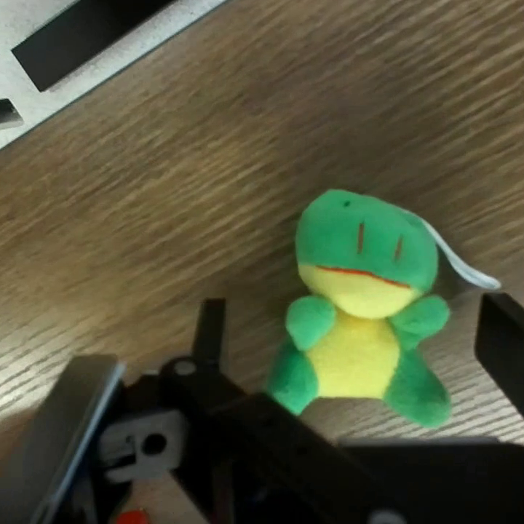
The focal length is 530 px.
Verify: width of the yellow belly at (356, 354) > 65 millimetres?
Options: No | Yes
No
